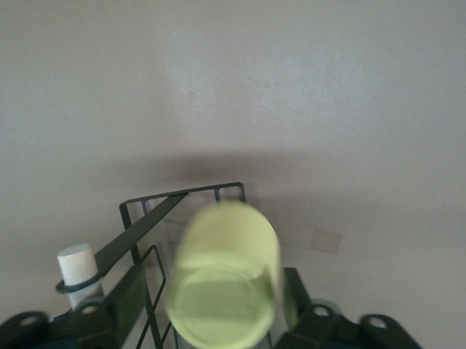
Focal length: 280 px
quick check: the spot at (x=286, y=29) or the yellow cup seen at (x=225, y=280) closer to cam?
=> The yellow cup seen at (x=225, y=280) is closer.
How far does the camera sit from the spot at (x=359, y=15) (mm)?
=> Close to 253 mm.
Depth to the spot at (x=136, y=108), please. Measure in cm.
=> Maybe 28.5 cm.
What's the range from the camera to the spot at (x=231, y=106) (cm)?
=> Looks like 27.6 cm.
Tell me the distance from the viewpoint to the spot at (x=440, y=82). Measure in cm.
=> About 25.5 cm.
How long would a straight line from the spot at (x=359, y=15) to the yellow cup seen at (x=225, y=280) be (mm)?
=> I'd say 255 mm.
